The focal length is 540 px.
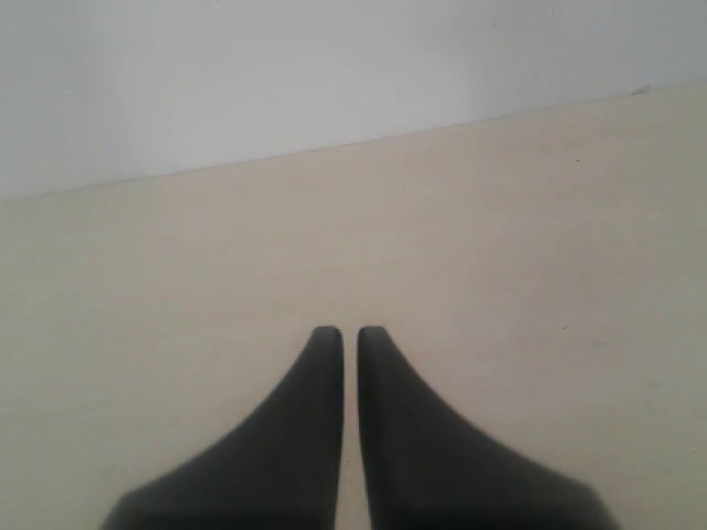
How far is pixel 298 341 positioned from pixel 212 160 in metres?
0.328

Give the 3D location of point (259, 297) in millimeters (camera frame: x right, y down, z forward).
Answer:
(-76, 47, 447)

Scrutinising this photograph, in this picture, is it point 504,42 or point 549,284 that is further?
point 504,42

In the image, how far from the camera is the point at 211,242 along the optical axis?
532 mm

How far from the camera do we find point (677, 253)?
410 mm

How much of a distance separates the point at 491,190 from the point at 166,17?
0.369 metres

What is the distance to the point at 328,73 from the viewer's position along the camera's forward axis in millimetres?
600

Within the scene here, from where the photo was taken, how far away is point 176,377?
38.7cm

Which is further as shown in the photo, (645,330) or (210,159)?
(210,159)

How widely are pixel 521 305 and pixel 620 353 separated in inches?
2.79

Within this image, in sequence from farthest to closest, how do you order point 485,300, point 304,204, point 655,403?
1. point 304,204
2. point 485,300
3. point 655,403

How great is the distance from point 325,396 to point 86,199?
66.1 centimetres

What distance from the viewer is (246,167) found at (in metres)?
0.664

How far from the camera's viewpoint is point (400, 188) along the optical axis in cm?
56.0

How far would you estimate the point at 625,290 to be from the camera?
0.387 meters

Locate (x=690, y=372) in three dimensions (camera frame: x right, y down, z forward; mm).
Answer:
(199, 77, 322)

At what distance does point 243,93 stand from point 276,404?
0.565 metres

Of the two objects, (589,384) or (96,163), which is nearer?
(589,384)

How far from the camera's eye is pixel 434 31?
1.920 feet

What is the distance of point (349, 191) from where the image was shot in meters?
0.573

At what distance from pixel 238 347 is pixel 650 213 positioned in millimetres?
352

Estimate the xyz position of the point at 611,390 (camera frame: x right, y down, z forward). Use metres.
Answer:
(0.152, 0.088, 0.321)

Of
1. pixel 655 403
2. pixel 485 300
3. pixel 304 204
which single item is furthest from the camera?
pixel 304 204
